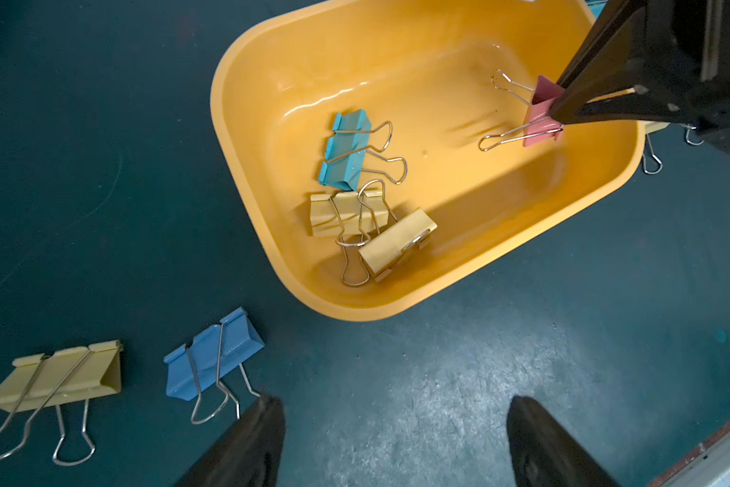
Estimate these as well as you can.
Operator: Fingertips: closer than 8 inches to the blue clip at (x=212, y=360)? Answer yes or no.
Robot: Yes.
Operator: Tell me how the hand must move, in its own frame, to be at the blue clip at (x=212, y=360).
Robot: Left 4.3 inches, down 2.3 inches and forward 2.9 inches.
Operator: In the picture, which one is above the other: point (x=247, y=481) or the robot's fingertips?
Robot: The robot's fingertips.
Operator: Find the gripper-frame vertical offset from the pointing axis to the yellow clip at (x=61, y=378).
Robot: Down 2.2 inches.
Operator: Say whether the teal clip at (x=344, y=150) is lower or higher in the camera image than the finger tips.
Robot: Higher.
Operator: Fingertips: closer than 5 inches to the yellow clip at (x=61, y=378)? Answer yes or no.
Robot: No.
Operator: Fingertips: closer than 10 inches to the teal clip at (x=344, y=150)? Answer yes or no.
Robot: Yes.
